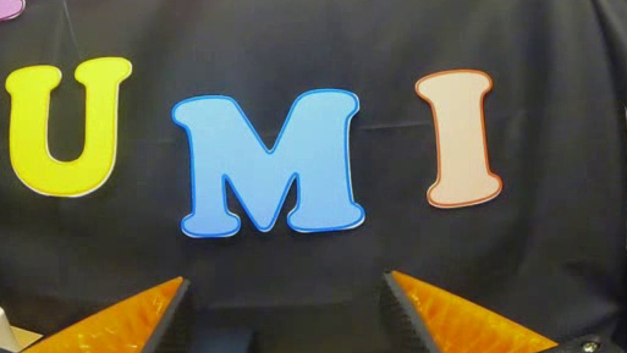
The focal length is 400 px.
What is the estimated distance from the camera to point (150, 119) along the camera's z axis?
68.0 cm

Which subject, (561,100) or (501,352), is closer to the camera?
(501,352)

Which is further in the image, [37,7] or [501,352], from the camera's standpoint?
[37,7]

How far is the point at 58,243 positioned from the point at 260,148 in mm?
482

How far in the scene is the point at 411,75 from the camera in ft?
2.341

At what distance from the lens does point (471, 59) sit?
71.9cm

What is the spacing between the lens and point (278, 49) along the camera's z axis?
2.280 feet

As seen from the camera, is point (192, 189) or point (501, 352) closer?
point (501, 352)

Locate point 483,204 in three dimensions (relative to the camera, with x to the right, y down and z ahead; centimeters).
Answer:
(33.4, 7.2, 72.3)

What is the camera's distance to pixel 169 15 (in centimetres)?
67.5

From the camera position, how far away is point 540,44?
71.7cm

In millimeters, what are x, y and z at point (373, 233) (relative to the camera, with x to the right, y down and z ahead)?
(111, 122, 714)

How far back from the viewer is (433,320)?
11.8cm

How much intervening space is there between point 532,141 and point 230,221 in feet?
2.047

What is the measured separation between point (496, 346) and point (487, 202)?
690 millimetres

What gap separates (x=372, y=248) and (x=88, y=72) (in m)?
0.672

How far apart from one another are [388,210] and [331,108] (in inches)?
9.36

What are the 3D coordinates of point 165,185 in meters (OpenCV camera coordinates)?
(-0.270, 0.024, 0.687)

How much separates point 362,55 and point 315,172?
0.874 feet

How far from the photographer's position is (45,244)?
674 millimetres

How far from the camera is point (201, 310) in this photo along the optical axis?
0.701 meters
